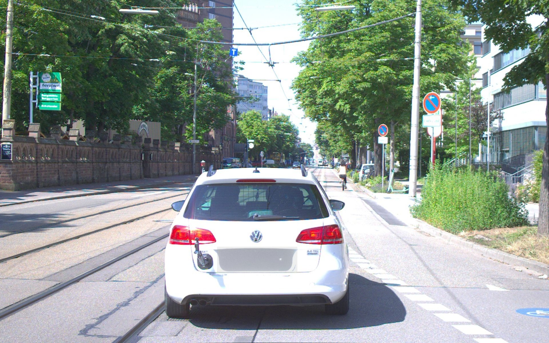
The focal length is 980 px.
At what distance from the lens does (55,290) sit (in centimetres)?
1147

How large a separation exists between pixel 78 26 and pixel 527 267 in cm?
4054

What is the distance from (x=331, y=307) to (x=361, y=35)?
4274cm

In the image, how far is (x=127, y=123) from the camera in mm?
72860

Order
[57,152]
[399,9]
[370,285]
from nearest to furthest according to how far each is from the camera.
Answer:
[370,285]
[57,152]
[399,9]

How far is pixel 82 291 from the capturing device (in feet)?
37.2

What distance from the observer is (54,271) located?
13.2 m

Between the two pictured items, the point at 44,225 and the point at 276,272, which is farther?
the point at 44,225

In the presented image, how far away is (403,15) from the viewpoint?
48483mm

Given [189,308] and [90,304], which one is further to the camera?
[90,304]

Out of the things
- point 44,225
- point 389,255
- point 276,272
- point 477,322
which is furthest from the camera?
point 44,225

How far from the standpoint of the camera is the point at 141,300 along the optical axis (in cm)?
1063

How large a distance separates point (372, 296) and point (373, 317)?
1.61 metres

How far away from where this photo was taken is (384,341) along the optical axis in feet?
27.6

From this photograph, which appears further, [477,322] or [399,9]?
[399,9]

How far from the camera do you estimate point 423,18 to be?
48.6m

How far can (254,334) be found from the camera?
28.1 feet

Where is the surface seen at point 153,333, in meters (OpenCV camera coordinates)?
(-1.05, 1.45, 8.61)

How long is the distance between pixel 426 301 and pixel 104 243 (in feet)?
26.6

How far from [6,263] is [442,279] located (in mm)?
6179

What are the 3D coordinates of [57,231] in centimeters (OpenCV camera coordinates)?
(-446, 130, 2031)

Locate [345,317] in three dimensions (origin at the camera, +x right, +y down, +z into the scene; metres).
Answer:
(0.66, 1.35, 8.84)

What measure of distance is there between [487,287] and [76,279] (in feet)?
17.1
